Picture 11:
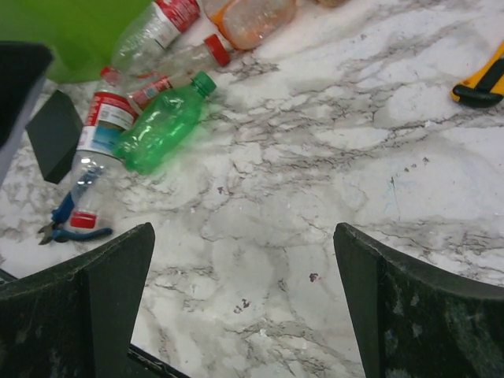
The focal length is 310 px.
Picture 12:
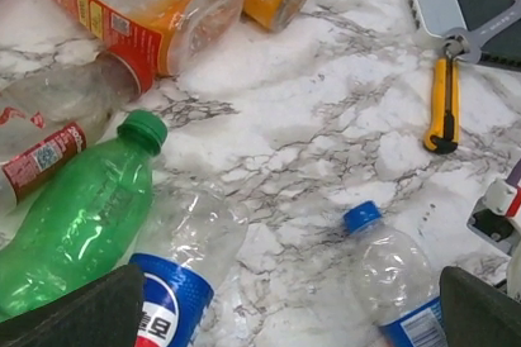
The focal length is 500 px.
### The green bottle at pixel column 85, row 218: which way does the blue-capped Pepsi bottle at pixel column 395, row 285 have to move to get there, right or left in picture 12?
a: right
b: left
b

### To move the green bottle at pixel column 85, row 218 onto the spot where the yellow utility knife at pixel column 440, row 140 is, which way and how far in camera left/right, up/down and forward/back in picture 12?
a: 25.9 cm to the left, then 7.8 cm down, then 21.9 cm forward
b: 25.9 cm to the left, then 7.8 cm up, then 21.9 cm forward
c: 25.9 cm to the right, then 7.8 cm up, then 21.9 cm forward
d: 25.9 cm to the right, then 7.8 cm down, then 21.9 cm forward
c

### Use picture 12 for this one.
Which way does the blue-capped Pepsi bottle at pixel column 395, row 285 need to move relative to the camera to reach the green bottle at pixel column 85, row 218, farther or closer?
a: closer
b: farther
a

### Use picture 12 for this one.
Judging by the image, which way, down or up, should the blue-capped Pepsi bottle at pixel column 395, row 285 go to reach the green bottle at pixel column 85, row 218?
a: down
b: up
b

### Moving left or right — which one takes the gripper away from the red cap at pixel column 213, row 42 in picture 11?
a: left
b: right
b

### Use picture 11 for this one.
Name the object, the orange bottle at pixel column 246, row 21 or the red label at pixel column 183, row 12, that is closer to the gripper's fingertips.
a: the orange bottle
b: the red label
a

